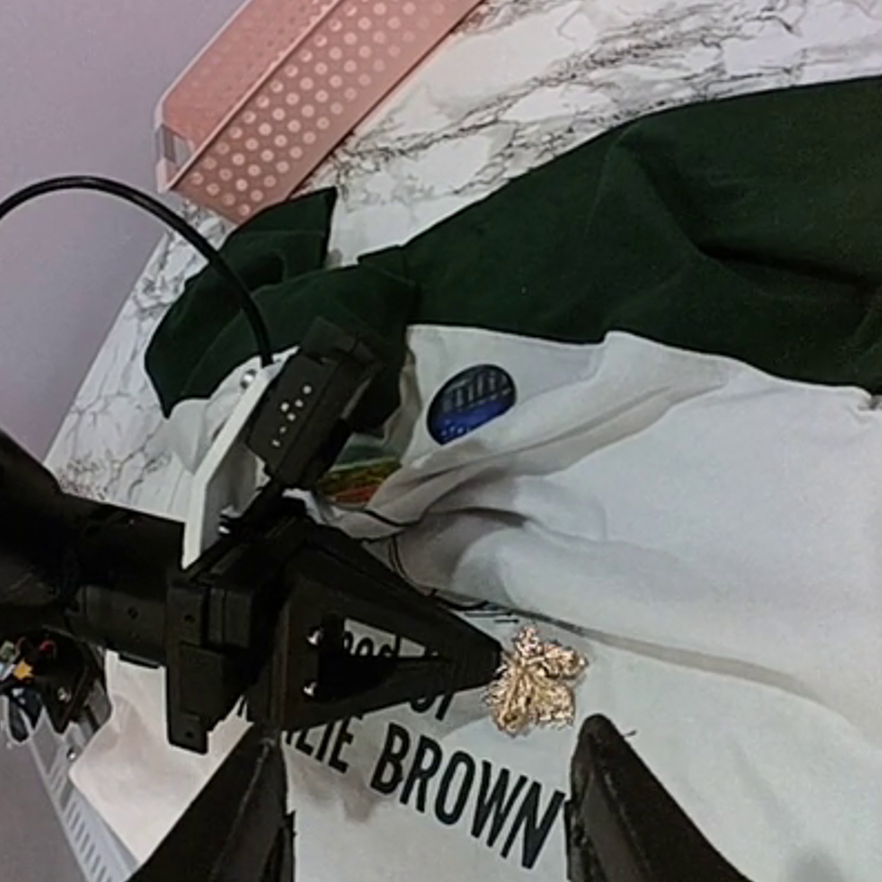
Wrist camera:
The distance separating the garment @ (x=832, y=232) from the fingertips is 232 mm.
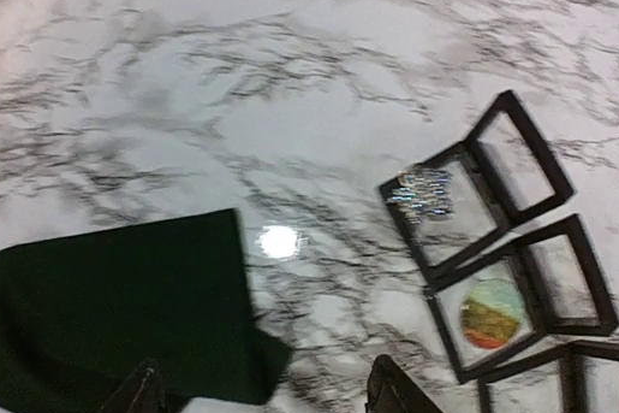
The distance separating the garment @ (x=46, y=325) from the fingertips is 240 mm.
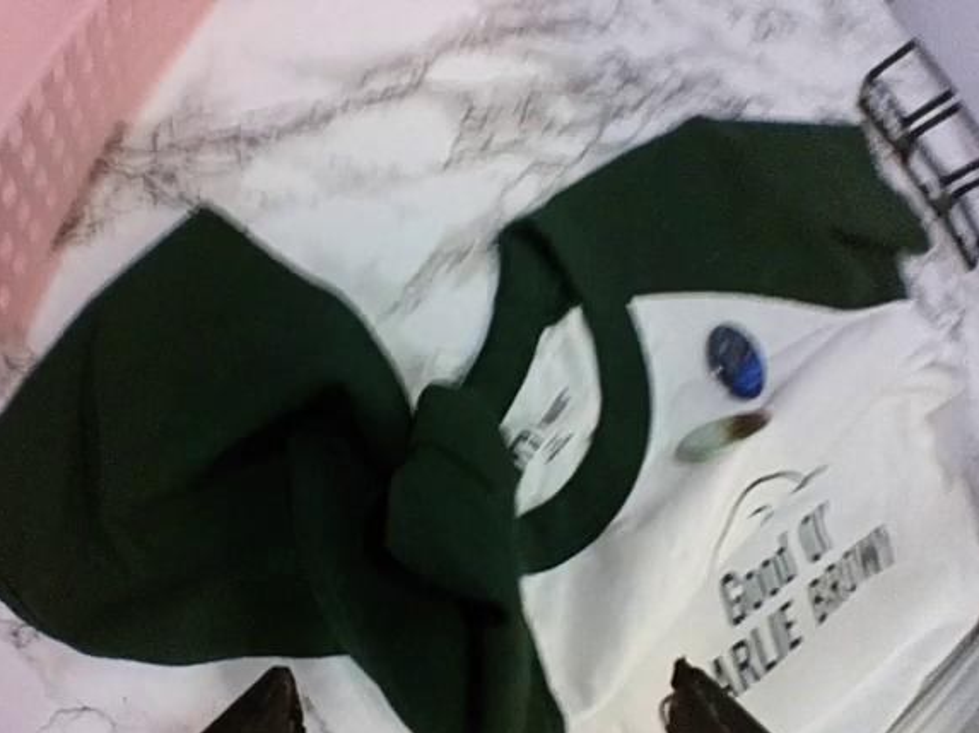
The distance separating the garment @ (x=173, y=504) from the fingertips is 146 mm.
